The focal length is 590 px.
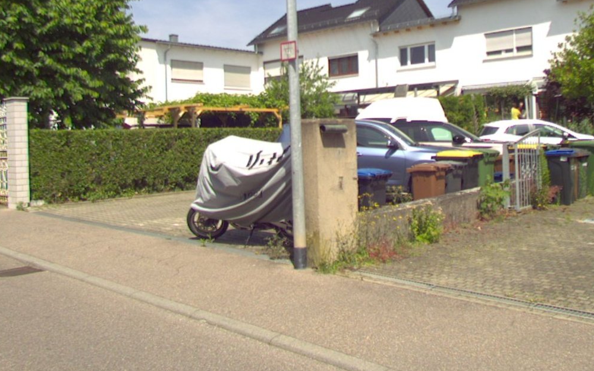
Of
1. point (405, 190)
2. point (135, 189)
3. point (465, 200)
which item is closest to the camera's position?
point (405, 190)

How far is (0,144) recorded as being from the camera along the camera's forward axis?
1303 cm

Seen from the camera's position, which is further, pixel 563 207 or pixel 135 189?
pixel 135 189

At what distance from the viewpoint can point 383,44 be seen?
3287 centimetres

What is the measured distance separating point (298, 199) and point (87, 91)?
35.3ft

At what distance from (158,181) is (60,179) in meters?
2.53

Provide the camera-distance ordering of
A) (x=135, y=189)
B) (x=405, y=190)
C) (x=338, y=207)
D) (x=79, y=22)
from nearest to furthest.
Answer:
(x=338, y=207), (x=405, y=190), (x=135, y=189), (x=79, y=22)

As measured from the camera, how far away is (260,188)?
736 cm

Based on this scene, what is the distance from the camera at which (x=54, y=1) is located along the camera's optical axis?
600 inches

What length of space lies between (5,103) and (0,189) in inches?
116

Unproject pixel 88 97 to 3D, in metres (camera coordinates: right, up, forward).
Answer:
(-5.92, 2.44, 16.85)

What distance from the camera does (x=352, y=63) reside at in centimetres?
3497

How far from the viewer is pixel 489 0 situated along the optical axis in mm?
28183

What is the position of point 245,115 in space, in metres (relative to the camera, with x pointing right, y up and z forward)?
(-2.08, 2.80, 24.14)

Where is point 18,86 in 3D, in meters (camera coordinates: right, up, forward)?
(-7.10, 2.47, 15.11)

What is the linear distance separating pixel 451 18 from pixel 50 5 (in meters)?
20.3

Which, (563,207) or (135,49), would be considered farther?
(135,49)

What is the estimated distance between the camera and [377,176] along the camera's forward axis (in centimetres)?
752

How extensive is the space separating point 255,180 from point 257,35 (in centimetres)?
3416

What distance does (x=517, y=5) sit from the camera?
27245 mm

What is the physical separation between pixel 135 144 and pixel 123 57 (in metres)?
3.97

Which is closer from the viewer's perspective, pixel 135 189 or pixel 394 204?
pixel 394 204

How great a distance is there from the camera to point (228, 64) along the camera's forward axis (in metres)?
38.5
